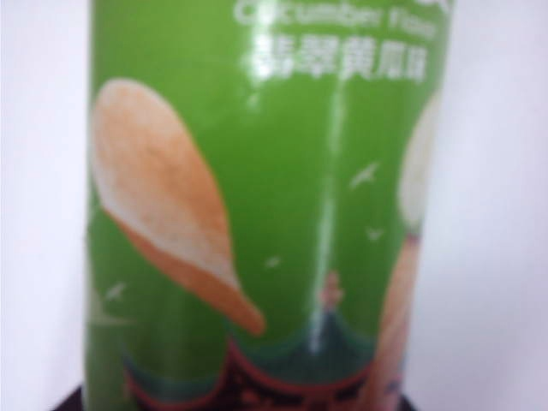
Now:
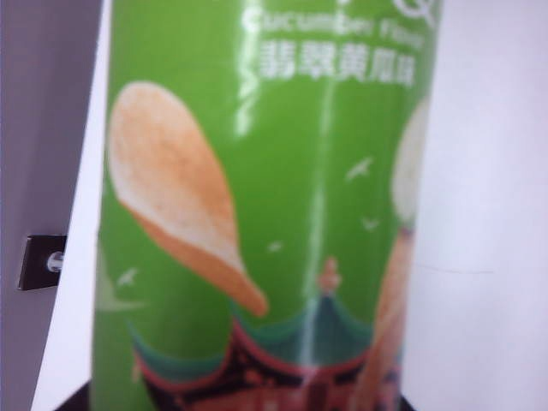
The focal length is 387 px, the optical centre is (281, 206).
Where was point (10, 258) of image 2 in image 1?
out of view
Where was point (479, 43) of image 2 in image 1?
out of view
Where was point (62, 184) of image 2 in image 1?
out of view
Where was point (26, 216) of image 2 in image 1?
out of view
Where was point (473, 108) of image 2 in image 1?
out of view
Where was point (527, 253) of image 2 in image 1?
out of view
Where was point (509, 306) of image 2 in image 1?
out of view
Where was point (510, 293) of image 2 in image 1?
out of view
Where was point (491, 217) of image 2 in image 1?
out of view
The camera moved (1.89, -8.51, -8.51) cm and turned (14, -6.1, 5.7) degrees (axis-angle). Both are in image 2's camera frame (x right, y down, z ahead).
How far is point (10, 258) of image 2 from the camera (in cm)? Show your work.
In image 1: out of view, so can't triangulate
Depth: about 58.0 cm
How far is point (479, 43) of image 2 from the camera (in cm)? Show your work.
In image 1: out of view, so can't triangulate
Depth: about 19.1 cm
